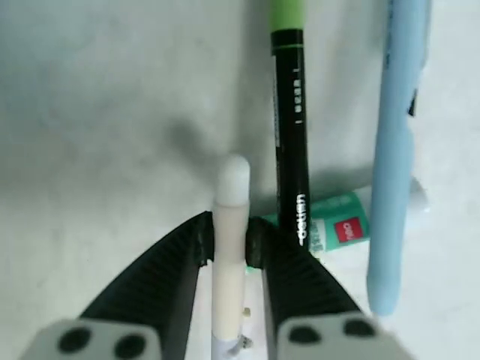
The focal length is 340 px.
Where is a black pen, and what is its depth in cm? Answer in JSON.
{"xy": [291, 134], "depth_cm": 11.8}
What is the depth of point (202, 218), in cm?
13.0
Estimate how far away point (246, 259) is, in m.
0.132
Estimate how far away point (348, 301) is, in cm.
8.9
